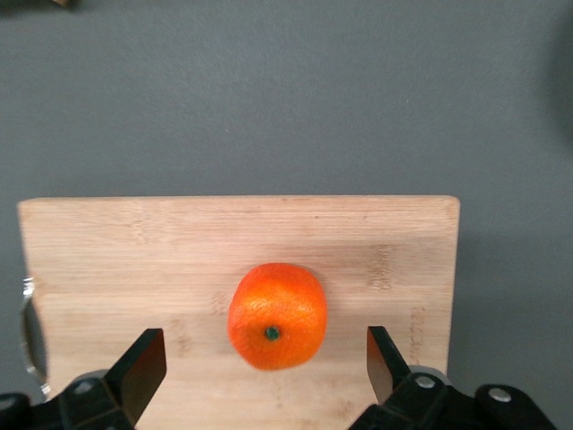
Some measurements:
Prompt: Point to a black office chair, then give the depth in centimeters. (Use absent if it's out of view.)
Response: absent

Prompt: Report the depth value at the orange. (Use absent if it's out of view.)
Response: About 21.3 cm

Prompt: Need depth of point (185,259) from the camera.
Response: About 26.5 cm

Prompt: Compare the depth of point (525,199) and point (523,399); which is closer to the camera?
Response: Point (523,399)

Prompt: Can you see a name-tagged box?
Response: No

